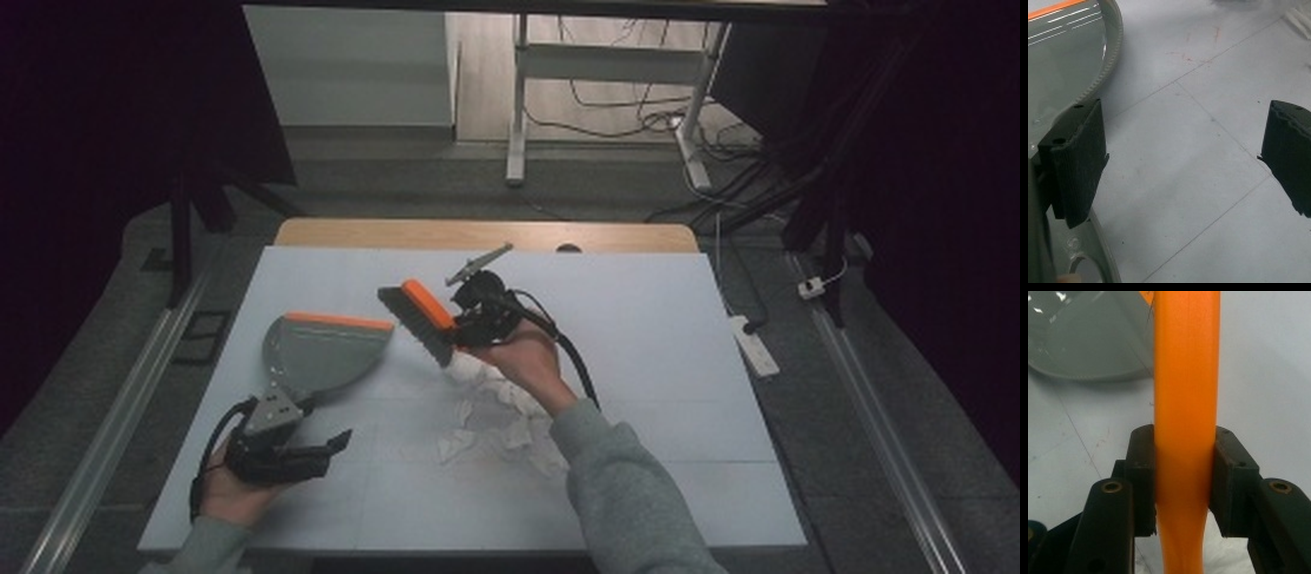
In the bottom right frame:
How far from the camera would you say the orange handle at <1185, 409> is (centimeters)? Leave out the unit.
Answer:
8.7
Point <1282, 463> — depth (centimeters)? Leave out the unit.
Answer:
19.2
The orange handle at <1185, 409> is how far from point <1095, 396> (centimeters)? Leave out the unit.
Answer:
16.4
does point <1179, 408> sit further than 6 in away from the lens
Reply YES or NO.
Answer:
NO
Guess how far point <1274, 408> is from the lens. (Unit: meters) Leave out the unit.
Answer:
0.212
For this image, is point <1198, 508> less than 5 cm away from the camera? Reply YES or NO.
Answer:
NO
